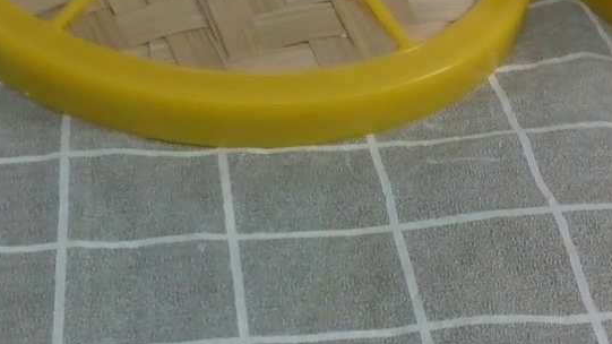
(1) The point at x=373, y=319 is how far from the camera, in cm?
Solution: 25.4 cm
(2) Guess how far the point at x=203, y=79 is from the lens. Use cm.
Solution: 29.5 cm
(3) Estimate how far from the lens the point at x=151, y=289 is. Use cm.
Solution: 25.5 cm
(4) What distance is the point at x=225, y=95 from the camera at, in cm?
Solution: 29.3 cm
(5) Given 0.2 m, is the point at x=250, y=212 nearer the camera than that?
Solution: no
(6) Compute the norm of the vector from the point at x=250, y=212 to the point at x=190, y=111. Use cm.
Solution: 3.5 cm
